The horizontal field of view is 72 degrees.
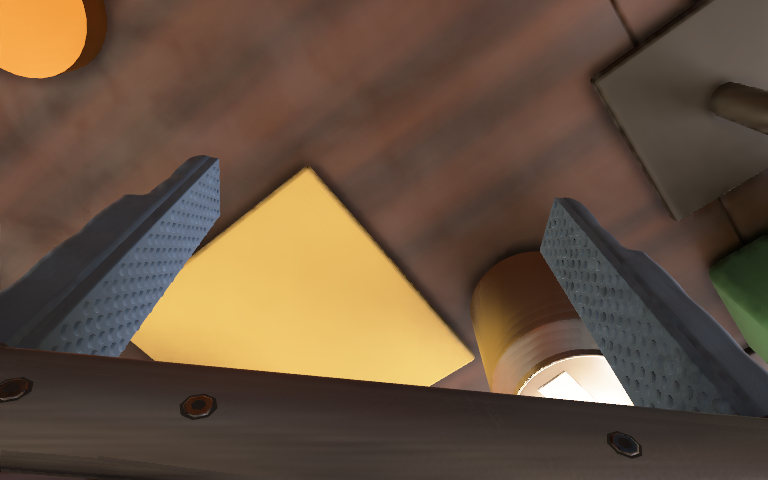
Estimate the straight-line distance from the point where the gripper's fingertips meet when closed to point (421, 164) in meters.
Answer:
0.065

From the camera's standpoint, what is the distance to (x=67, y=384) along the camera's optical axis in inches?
2.79

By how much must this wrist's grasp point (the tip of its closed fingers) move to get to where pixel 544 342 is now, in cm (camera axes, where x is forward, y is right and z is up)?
(0.7, 6.4, -5.5)

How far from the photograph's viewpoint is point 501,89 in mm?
250

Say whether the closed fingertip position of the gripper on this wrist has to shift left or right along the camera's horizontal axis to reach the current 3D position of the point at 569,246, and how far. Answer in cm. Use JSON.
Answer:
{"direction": "right", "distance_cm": 6.5}

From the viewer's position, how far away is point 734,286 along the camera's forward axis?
267 mm

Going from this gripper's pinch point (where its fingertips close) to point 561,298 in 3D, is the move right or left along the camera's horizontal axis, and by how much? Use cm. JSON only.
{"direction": "right", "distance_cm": 7.7}

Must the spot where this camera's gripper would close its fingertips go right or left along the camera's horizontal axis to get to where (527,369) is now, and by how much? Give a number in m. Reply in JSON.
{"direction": "right", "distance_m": 0.057}

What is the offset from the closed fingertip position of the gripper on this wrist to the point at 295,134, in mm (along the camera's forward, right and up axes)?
(51, -44, 38)

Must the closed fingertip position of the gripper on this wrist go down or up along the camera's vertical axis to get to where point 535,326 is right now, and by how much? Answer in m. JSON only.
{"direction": "down", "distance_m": 0.050}

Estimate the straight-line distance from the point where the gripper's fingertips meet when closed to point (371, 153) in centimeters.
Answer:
6.3

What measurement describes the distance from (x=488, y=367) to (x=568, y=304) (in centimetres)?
4.5

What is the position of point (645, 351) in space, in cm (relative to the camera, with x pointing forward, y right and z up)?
(13.3, 6.6, -2.8)

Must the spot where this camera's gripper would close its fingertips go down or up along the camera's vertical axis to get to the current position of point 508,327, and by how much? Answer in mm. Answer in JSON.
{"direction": "down", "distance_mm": 52}

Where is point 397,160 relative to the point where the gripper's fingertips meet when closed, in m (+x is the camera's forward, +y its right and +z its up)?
(0.057, 0.006, 0.026)

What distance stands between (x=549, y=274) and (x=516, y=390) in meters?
0.063

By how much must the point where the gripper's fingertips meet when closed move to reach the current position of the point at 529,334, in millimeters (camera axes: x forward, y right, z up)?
(12, 60, -53)

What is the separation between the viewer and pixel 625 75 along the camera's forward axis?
0.786 feet

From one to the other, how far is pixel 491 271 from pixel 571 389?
0.253 feet

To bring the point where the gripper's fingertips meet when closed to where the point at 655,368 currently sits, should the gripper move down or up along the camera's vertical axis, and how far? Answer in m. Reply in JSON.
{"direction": "down", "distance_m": 0.044}
